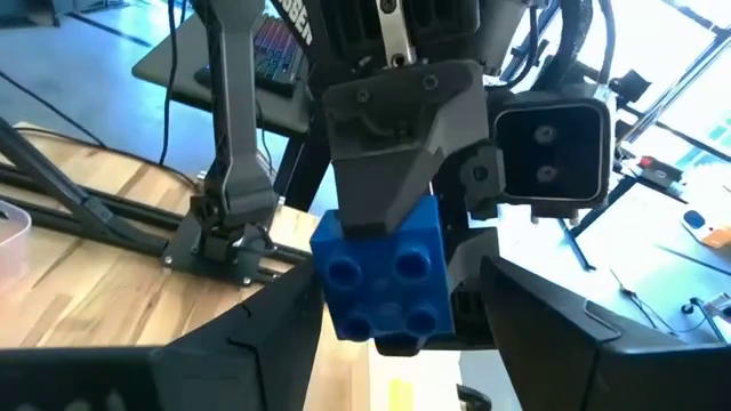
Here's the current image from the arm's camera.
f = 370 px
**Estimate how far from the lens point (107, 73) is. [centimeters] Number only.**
207.9

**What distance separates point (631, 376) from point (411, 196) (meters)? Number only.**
0.061

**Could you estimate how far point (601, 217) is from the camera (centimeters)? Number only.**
365.7

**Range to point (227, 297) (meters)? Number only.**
0.518

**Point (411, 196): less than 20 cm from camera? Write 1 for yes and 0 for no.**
1

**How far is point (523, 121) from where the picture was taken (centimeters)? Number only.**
16.1

